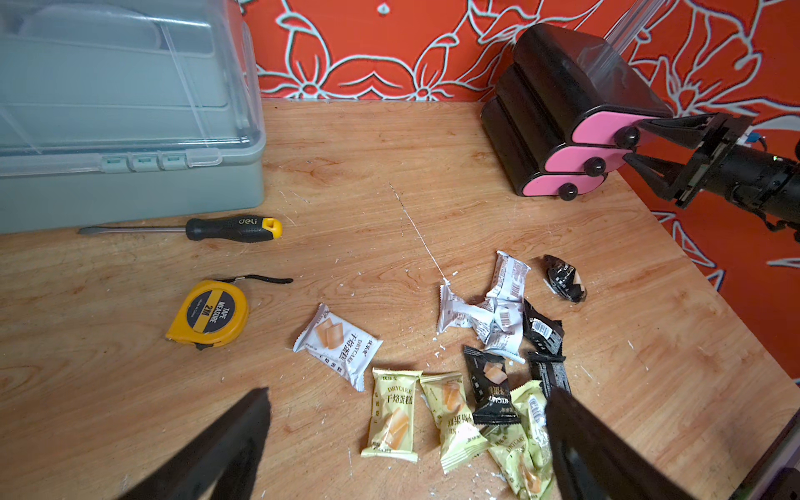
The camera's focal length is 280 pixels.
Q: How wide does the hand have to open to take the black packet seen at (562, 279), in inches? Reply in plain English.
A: The black packet seen at (562, 279) has a width of 1.8 in.
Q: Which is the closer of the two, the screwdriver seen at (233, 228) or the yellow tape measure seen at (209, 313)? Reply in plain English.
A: Out of the screwdriver seen at (233, 228) and the yellow tape measure seen at (209, 313), closest to the camera is the yellow tape measure.
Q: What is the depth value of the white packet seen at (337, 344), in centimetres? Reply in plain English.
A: The camera is separated from the white packet seen at (337, 344) by 29.6 cm.
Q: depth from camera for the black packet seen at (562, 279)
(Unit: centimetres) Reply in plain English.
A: The z-distance from the camera to the black packet seen at (562, 279) is 42.2 cm.
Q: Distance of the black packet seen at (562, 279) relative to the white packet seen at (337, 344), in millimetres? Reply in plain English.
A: As the crow flies, the white packet seen at (337, 344) to the black packet seen at (562, 279) is 337 mm.
